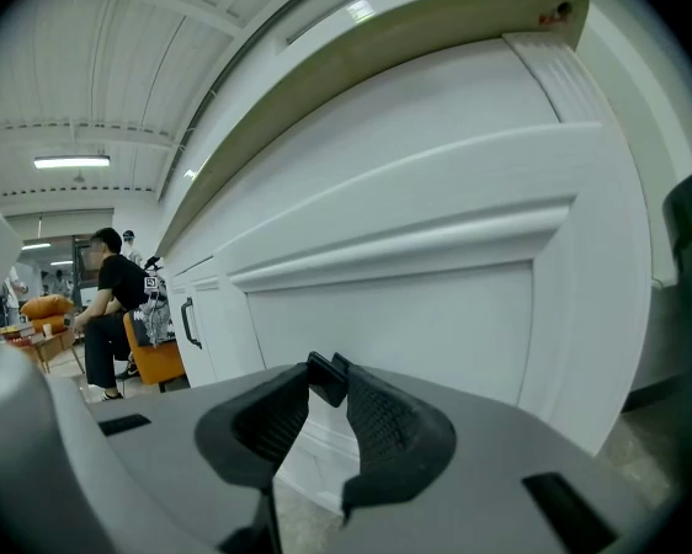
I want to know how far the surface at (227, 137) is from the camera.

13.7 centimeters

I want to know how far the surface at (366, 170) is from the camera.

11.4 centimeters

I want to know how far the surface at (217, 301) is from the camera.

26.0 centimeters

